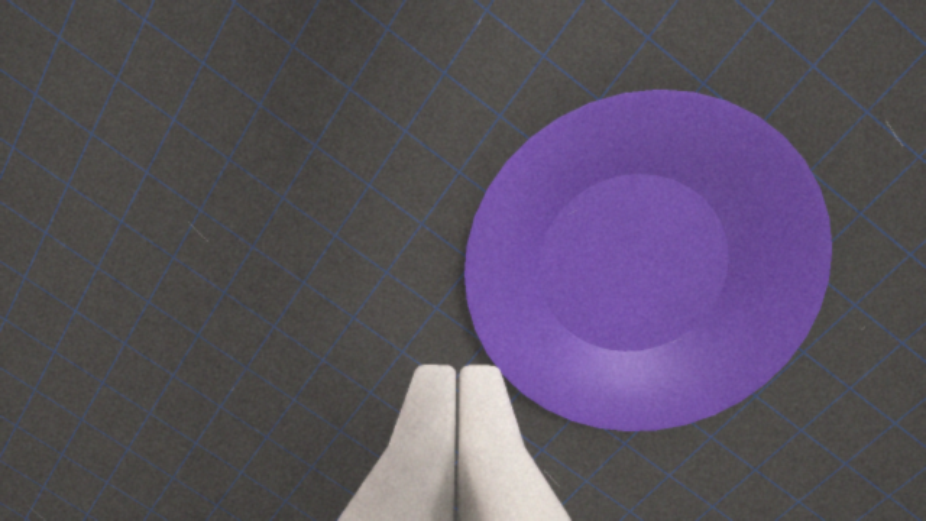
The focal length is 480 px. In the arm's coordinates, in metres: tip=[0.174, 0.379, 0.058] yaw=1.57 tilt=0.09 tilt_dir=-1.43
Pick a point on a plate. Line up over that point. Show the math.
Plate: pixel (648, 261)
Going straight down, the gripper lands at: (479, 275)
Gap right in the image: about 0.071 m
Gap up in the image: about 0.005 m
Image right, in the arm's axes = (cos(yaw), sin(yaw)) = (cos(1.57), sin(1.57)) = (0.001, 1.000)
Image up, in the arm's axes = (-sin(yaw), cos(yaw)) = (-1.000, 0.001)
Move = gap right * image right + gap up * image up = 0.071 * (0.001, 1.000) + 0.005 * (-1.000, 0.001) = (-0.005, 0.071) m
New position = tip + move = (0.174, 0.379) + (-0.005, 0.071) = (0.169, 0.450) m
Distance to move = sqrt((-0.005)^2 + 0.071^2) = 0.071 m
Lined up already (within 0.02 m)? 0.071 >= 0.02, so no
